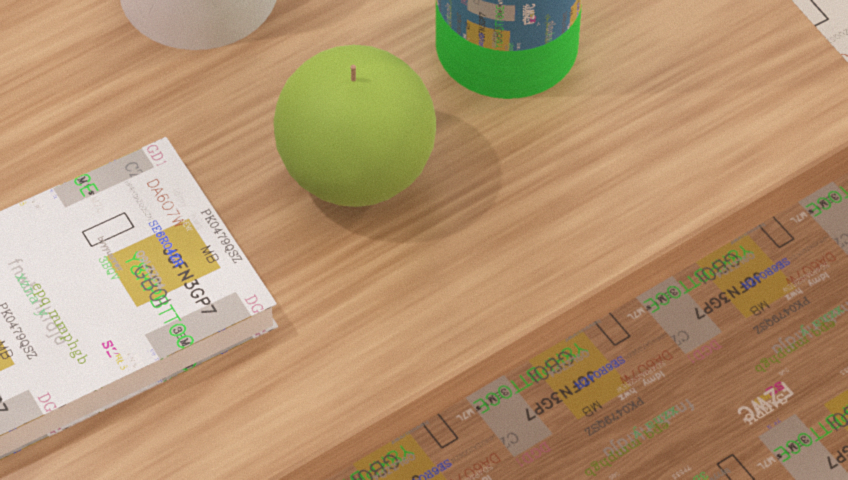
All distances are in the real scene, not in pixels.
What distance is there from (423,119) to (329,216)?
0.08m

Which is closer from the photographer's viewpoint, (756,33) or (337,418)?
(337,418)

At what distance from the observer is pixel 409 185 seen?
1.40 m

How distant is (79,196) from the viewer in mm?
1397

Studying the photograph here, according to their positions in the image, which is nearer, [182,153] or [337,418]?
[337,418]

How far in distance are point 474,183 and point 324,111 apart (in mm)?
103

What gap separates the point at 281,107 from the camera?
4.548 ft

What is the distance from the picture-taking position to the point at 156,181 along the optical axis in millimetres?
1403

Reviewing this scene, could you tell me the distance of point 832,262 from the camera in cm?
215.9

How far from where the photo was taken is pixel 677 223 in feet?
4.64

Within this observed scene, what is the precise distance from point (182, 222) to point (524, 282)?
173mm

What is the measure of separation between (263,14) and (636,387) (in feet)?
2.28

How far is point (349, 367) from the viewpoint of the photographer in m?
1.36

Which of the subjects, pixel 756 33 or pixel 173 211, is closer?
pixel 173 211

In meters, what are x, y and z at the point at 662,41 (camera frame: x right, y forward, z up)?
(0.126, 1.482, 0.105)

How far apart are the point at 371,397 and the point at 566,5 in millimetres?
226

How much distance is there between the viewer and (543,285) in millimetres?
1393

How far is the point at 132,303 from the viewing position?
53.58 inches

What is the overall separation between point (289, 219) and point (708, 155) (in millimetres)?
218

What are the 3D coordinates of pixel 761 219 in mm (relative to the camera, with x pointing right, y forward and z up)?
(174, 1446, 11)

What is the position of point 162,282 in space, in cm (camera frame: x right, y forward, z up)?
(-12.8, 136.8, -2.1)
